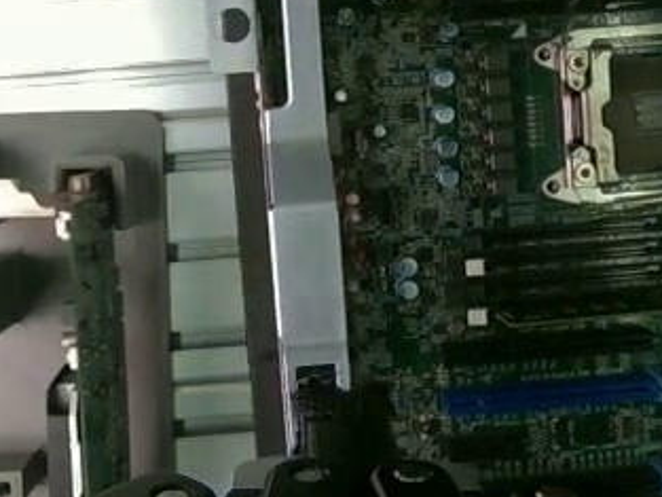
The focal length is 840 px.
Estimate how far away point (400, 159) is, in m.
0.351
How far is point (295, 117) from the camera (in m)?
0.217
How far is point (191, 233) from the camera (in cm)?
37.1
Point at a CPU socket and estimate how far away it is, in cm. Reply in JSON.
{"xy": [658, 96], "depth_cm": 34.9}
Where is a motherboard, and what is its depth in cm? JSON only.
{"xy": [652, 140], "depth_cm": 35.0}
